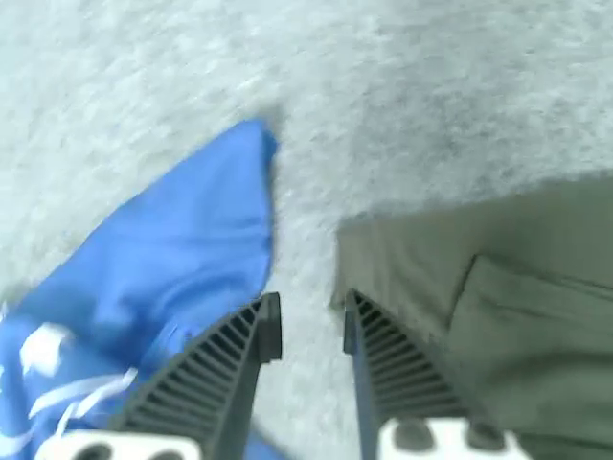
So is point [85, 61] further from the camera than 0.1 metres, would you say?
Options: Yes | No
Yes
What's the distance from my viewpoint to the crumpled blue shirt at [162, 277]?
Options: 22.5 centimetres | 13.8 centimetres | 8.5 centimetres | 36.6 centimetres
22.5 centimetres
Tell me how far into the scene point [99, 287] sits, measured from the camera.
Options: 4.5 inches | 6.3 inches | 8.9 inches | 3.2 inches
8.9 inches
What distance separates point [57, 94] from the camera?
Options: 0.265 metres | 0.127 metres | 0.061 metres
0.265 metres
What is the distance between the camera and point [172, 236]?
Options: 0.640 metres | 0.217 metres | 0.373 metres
0.217 metres
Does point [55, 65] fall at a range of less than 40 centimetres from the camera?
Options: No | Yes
Yes
